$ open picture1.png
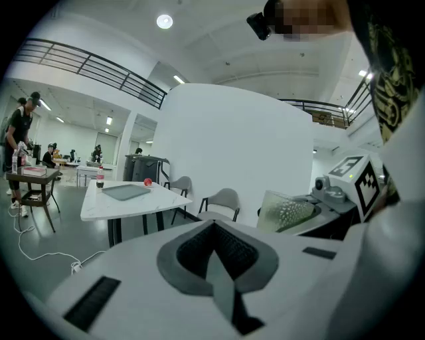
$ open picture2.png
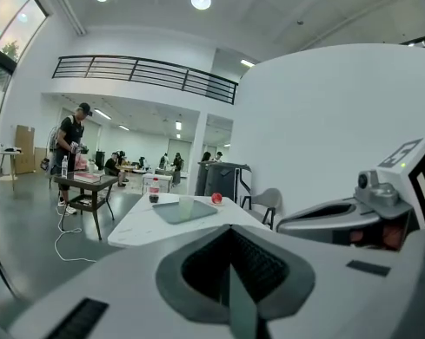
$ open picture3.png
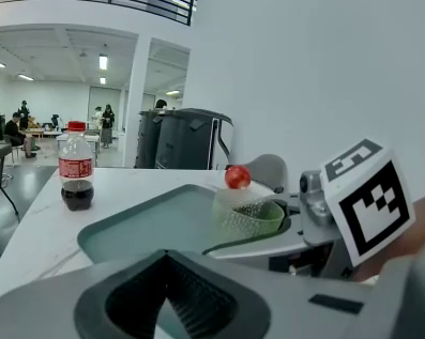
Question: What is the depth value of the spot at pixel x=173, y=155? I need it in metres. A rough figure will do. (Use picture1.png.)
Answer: 2.3 m

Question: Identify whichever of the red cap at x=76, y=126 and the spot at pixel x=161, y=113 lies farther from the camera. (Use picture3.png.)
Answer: The spot at pixel x=161, y=113

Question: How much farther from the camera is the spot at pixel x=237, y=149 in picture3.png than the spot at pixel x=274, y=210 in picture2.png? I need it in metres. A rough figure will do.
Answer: 0.4 m

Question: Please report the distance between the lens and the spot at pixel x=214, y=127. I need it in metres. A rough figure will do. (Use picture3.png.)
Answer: 1.5 m

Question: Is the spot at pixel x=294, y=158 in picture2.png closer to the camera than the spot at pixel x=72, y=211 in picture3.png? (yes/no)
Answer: No

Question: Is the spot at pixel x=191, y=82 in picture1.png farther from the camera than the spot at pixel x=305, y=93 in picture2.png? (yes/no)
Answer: Yes

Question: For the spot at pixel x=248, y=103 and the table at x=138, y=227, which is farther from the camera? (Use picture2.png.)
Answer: The spot at pixel x=248, y=103

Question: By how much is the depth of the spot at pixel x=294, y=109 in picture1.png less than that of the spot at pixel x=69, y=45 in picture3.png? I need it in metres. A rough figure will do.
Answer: 0.9 m

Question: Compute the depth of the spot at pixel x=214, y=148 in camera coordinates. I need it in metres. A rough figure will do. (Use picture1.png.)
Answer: 1.7 m

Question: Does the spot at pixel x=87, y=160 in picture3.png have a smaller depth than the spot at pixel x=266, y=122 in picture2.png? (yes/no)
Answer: Yes

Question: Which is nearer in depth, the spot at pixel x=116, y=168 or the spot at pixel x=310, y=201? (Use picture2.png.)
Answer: The spot at pixel x=310, y=201

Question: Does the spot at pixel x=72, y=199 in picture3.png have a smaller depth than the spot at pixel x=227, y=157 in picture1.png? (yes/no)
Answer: Yes

